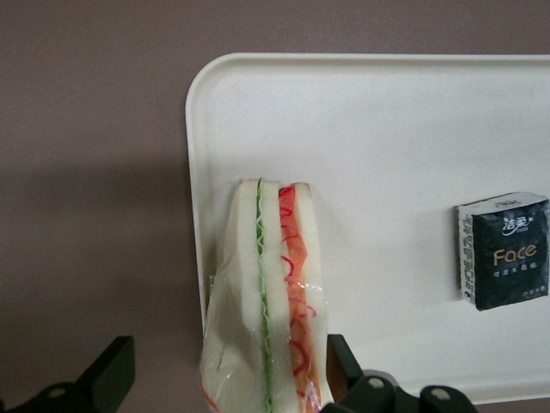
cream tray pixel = (388,130)
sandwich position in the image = (275,284)
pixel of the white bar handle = Can't see any white bar handle.
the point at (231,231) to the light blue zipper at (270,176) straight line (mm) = Not in this picture.
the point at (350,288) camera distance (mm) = 248
